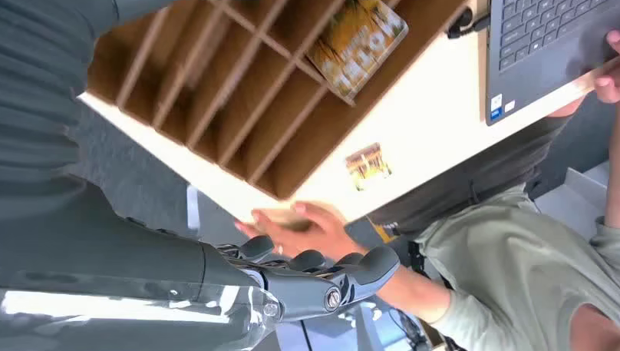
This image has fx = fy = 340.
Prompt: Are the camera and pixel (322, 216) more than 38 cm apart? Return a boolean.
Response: True

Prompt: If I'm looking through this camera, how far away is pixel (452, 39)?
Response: 42 cm.

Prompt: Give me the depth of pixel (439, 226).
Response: 93 cm.

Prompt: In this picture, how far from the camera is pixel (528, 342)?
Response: 63 cm.

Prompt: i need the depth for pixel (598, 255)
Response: 67 cm.

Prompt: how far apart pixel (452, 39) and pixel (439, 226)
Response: 62 cm.

